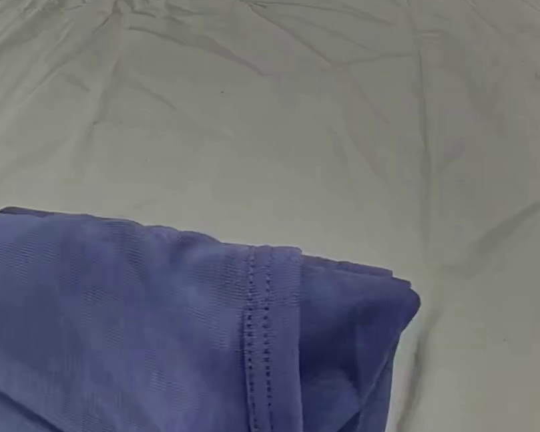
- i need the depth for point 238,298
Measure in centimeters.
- About 9.4 centimeters from the camera.
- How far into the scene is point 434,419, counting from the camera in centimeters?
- Around 10.8 centimeters.
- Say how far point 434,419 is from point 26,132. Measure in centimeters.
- Roughly 22.4 centimeters.
